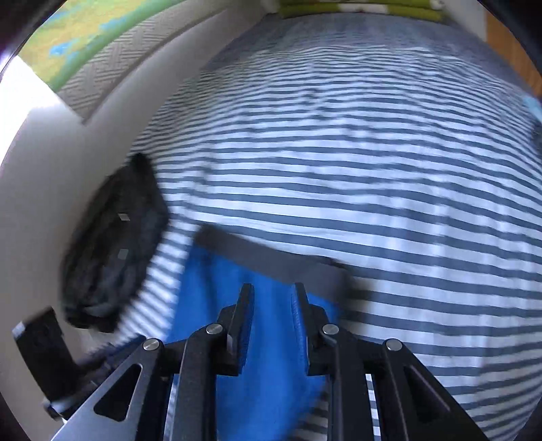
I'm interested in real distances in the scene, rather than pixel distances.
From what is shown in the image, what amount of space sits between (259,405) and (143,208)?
0.374 metres

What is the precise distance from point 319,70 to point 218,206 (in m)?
0.346

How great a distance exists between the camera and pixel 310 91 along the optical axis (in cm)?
30.8

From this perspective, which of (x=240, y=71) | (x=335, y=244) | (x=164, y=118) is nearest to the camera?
(x=335, y=244)

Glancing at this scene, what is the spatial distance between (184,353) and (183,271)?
211 millimetres

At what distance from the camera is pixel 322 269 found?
0.186 metres

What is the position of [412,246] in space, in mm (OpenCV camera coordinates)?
(140, 11, 174)

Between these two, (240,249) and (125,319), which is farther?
(125,319)

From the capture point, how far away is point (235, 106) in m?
0.370

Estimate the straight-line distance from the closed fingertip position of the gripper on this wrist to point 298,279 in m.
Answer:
0.071

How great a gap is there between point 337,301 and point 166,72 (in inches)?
34.42

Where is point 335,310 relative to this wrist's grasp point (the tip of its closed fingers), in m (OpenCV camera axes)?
(0.055, 0.029, 0.040)

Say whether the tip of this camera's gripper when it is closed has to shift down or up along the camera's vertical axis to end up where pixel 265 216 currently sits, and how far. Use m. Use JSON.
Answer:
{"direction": "up", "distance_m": 0.059}

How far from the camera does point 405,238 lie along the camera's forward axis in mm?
179

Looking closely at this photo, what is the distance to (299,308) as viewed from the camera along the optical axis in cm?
9.3

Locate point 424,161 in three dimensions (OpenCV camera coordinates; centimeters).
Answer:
(18.5, -9.0, 19.3)

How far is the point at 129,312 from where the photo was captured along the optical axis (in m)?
0.290

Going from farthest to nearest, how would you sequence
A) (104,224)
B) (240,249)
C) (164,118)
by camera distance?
(164,118) > (104,224) > (240,249)

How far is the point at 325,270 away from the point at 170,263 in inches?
8.86

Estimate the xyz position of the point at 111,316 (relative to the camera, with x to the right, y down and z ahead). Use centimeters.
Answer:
(-29.3, 14.8, 27.9)

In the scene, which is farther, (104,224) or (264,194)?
(104,224)

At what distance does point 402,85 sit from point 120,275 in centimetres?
58.7

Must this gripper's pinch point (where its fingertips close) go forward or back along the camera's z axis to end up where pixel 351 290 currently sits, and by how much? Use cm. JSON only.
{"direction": "forward", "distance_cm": 5.8}

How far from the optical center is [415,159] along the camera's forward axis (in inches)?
7.83

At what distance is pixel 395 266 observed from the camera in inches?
6.94

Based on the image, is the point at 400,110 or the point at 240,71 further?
the point at 240,71

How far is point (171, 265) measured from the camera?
11.18 inches
